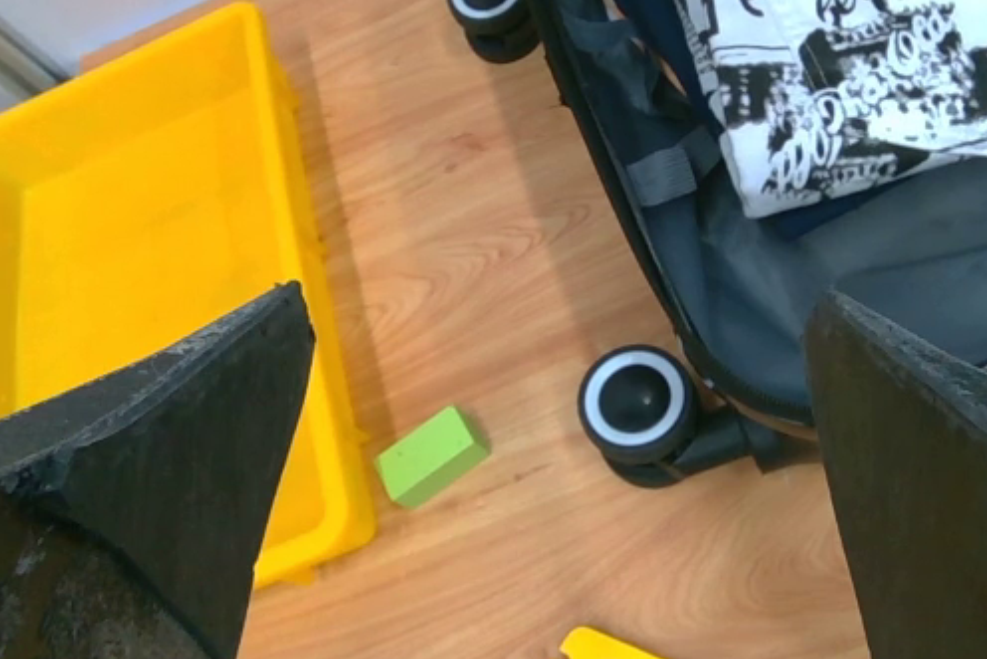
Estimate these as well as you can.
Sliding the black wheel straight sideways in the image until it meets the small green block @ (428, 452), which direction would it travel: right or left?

left

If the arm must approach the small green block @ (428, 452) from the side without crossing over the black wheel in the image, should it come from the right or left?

left

